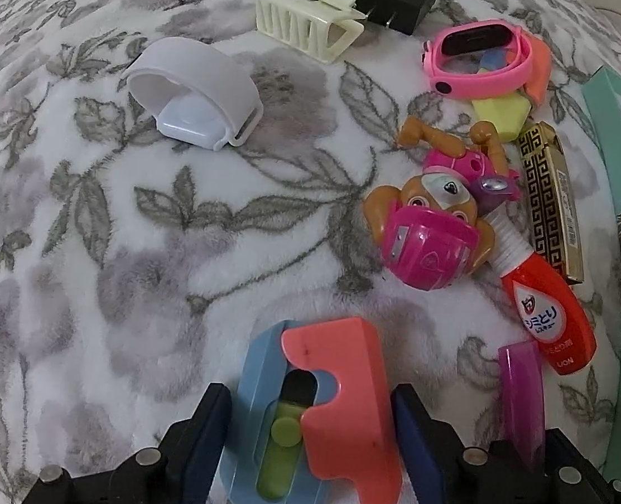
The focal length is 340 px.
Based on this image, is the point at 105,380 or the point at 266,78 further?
the point at 266,78

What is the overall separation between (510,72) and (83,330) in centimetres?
22.6

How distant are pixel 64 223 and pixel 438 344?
17.4 centimetres

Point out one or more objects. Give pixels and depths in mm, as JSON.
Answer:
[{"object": "floral blanket", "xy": [86, 255], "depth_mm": 128}]

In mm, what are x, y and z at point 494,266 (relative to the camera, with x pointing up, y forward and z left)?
(-4, 124, -74)

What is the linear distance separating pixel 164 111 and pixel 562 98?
239 mm

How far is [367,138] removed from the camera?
14.7cm

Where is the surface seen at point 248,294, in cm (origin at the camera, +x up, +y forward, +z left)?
(-1.6, 12.6, 2.3)

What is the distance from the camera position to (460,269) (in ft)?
0.335

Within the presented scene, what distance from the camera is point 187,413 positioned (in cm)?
11.3

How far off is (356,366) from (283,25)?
0.166 metres

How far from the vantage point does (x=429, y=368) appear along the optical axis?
121 mm

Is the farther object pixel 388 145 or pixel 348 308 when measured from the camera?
pixel 388 145

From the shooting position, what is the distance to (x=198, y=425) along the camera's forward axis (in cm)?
8.5

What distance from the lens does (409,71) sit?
0.162m

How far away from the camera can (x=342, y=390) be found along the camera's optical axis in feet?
0.321

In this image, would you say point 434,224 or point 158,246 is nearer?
point 434,224

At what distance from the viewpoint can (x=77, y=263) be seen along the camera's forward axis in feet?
0.418
